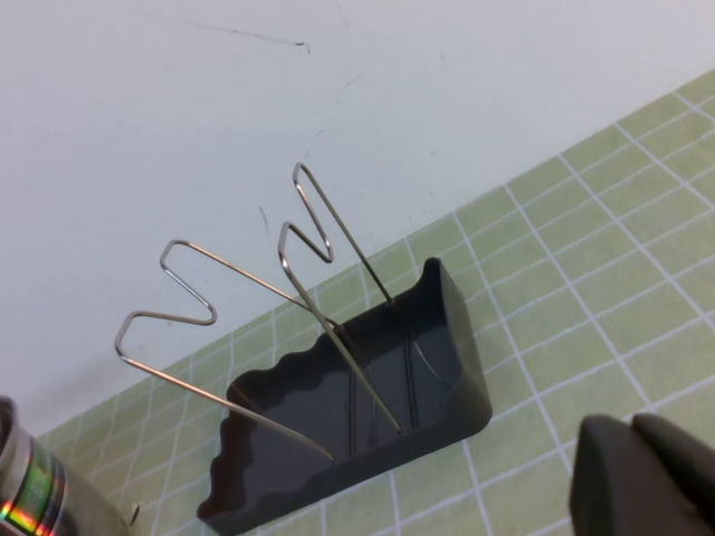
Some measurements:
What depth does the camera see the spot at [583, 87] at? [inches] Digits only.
22.5
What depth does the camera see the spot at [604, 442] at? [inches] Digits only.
4.1
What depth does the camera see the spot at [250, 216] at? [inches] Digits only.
23.9
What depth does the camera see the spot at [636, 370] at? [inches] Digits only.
15.3
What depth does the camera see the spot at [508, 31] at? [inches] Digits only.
21.0
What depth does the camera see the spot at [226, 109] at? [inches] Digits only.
21.5
